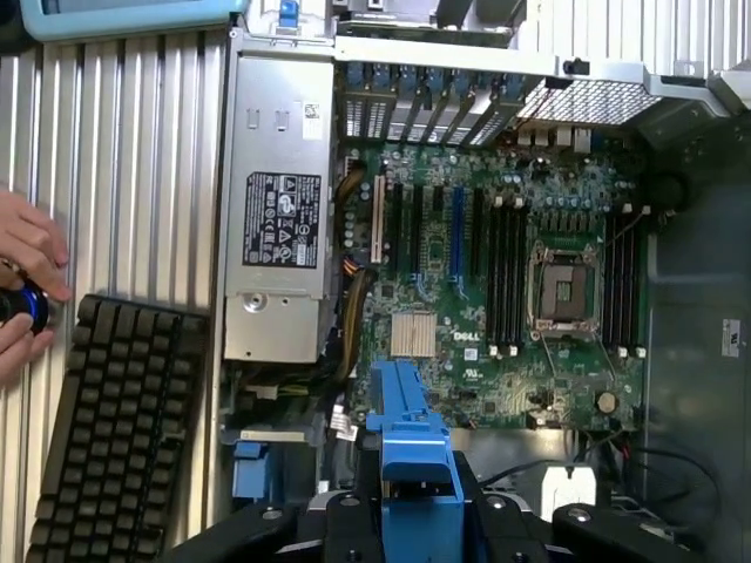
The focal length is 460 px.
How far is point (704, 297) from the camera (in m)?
0.412
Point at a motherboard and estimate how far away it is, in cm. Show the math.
Position in the image: (506, 270)
Edge pixels: (496, 150), (496, 427)
Apparent size = 427 − 150 = 277 px
Actual size ≈ 28.7 cm
Distance = focal length × actual size / apparent size = 460 × 28.7 / 277 = 47.7 cm
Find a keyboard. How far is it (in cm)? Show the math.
Position in the image: (116, 433)
Edge pixels: (55, 426), (180, 453)
Apparent size = √((180 − 55)² + (453 − 426)²) = 128 px
Actual size ≈ 12.1 cm
Distance = focal length × actual size / apparent size = 460 × 12.1 / 128 = 43.5 cm
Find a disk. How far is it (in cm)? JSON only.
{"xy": [410, 441], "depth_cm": 11.2}
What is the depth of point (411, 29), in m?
0.416
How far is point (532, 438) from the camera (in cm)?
48.4
